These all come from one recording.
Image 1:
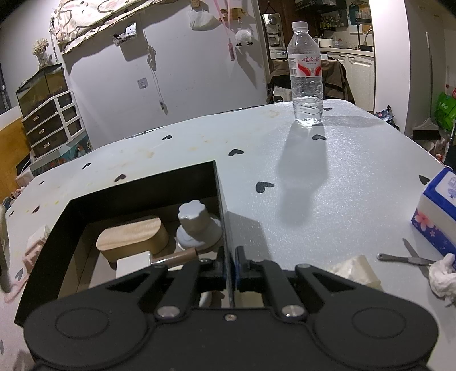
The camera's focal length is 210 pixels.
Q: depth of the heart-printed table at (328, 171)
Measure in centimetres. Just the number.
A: 27.4
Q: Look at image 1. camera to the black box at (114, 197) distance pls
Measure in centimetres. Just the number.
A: 21.9
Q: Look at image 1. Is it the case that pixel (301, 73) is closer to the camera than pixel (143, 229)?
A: No
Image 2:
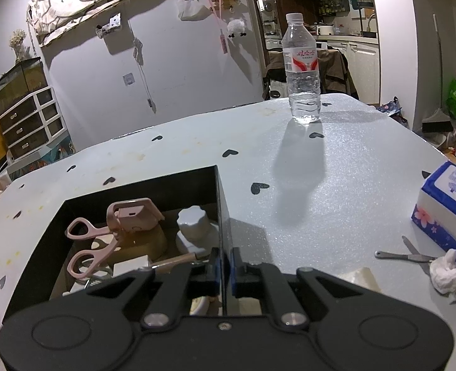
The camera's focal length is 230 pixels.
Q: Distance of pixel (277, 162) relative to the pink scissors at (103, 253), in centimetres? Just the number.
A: 26.2
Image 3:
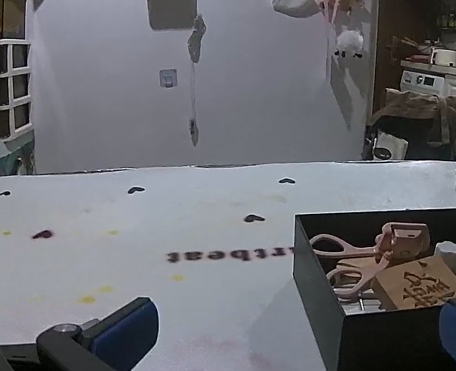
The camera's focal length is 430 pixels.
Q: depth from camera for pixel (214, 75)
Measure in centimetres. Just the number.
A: 131.3
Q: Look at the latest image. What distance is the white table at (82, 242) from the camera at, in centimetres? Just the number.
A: 51.0
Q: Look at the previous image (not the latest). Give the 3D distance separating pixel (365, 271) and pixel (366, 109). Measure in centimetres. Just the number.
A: 43.9
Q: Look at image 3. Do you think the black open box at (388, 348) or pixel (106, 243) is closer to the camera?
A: black open box at (388, 348)
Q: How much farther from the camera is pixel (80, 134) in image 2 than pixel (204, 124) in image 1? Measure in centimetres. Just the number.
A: 62.1
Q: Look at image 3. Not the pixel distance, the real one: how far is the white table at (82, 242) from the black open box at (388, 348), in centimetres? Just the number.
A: 38.6
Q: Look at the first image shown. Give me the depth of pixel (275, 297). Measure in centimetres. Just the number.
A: 6.0
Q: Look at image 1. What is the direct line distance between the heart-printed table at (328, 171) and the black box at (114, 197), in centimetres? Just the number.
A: 27.8
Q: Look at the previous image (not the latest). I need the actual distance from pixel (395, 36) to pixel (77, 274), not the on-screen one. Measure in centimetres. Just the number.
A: 191.1
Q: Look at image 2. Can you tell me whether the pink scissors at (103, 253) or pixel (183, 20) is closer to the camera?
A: pink scissors at (103, 253)
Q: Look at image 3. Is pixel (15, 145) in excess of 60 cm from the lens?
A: Yes
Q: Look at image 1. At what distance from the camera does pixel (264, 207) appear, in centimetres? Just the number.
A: 24.2
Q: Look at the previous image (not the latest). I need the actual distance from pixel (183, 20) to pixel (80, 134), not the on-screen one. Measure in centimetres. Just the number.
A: 83.0
